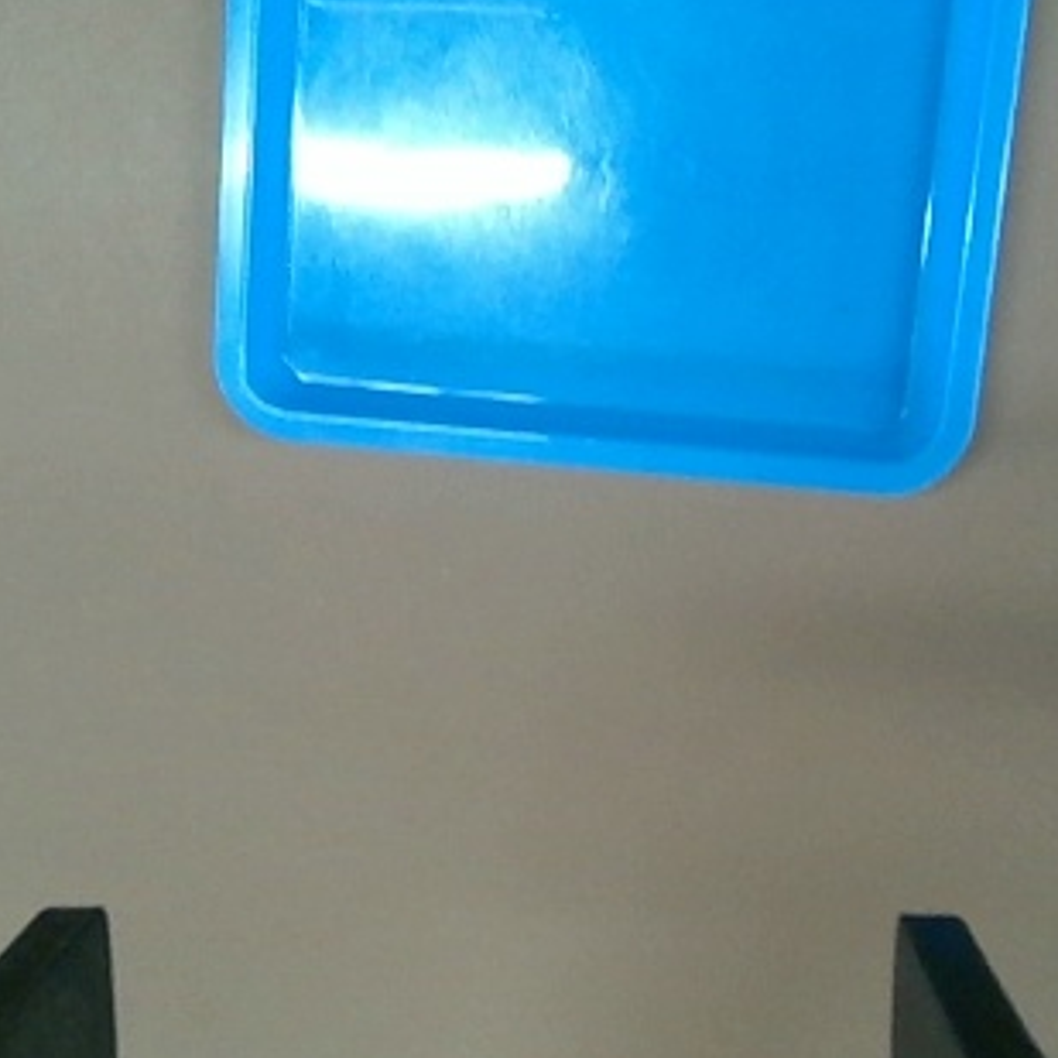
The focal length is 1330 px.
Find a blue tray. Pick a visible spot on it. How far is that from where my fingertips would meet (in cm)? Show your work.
Where the fingertips would meet: at (502, 989), depth ≈ 16.4 cm
Blue tray: at (618, 128), depth ≈ 58.5 cm
Forward = object depth - fingertip depth = 58.5 - 16.4 = 42.1 cm
Right of the fingertips ≈ 2.4 cm
Down from the fingertips ≈ -22.0 cm
Straight-line distance = √(forward² + right² + down²) = √(42.1² + 2.4² + (-22.0)²) = 47.6 cm
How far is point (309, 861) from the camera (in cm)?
65.1
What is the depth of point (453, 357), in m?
0.606
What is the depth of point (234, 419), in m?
0.616
